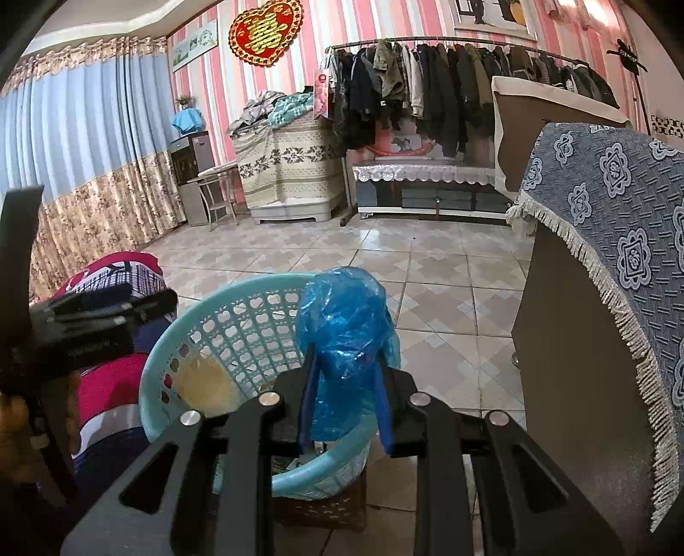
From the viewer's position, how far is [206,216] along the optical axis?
2493mm

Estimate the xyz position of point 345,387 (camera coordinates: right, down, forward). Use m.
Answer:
(0.001, 0.045, 0.105)

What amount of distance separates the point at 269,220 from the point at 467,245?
1605 millimetres

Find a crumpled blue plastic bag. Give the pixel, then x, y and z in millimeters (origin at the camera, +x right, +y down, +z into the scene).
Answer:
[349,329], at (2, 20, 109)

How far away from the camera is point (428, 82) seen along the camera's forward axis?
118.4cm

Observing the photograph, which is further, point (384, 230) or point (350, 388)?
point (384, 230)

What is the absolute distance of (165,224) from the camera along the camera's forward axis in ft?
8.02

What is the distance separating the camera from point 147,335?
0.882ft

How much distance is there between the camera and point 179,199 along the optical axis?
2.51m

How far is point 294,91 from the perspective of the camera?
184.9cm

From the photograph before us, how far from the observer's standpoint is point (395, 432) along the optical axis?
6.3cm

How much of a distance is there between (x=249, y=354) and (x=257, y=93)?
8.351 ft

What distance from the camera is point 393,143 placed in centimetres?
187.8

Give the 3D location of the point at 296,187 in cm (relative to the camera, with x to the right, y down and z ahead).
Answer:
(-34.6, -69.3, 186.3)

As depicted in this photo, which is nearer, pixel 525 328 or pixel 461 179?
pixel 525 328

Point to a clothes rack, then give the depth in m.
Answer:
[449,86], 1.140 m

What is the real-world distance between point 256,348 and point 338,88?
1.64 m

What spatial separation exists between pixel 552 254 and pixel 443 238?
1109 mm

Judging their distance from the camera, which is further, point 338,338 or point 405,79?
point 405,79

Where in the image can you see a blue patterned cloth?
(599, 223)
